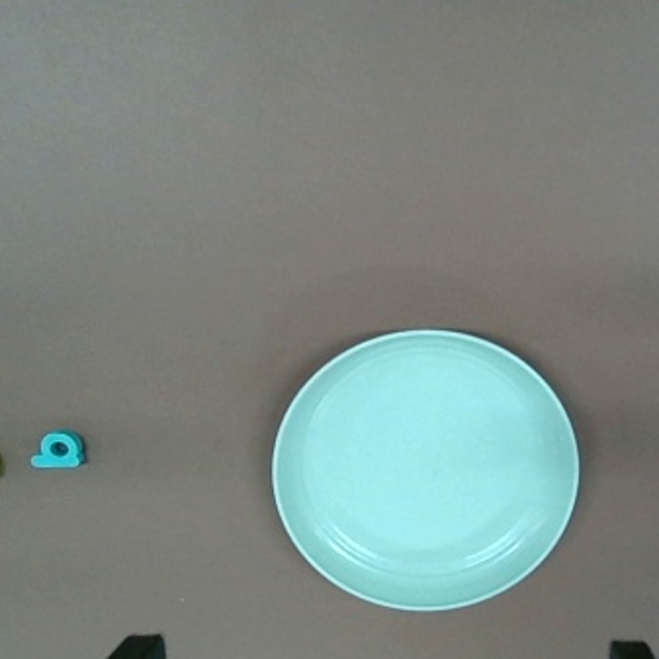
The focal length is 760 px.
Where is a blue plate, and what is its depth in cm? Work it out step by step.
Pixel: (429, 452)
Endpoints: (274, 470), (577, 470)
Apparent span = 577 − 274 = 303 px
Physical span ≈ 19.7 cm
Distance from the camera = focal length × physical span ÷ apparent span = 760 × 19.7 ÷ 303 = 49.4 cm
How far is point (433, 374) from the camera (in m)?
0.491
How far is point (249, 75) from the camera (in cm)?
43.8
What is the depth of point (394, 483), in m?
0.514
